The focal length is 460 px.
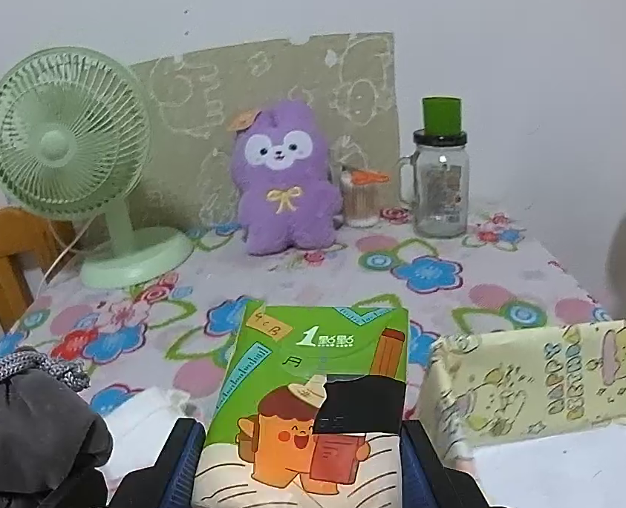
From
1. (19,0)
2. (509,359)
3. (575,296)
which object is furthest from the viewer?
(19,0)

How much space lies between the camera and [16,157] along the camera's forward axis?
44.9cm

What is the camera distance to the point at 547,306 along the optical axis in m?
0.436

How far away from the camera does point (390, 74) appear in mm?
657

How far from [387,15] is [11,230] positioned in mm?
708

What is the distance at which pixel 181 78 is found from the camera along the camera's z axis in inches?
25.41

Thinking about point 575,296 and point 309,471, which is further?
point 575,296

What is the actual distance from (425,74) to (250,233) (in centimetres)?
36.3

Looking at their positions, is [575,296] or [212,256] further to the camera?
[212,256]

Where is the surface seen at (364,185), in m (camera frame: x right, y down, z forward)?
(0.072, -0.098, 0.636)

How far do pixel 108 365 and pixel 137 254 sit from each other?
0.226m

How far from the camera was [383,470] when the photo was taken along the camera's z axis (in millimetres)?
95

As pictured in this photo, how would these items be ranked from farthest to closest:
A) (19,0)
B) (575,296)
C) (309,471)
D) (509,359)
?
(19,0) → (575,296) → (509,359) → (309,471)

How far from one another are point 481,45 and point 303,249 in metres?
0.430

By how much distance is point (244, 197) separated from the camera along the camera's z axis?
613 millimetres

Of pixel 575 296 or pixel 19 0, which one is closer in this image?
pixel 575 296

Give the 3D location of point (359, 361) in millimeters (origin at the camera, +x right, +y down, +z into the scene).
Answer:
(13, 29, 122)

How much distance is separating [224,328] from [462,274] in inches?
10.80

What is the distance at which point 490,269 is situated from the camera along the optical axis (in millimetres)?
517

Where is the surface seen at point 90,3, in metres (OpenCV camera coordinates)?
(-0.336, -0.406, 0.579)

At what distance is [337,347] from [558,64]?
742mm

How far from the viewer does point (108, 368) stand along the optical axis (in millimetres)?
410

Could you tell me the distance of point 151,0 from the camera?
0.589 metres
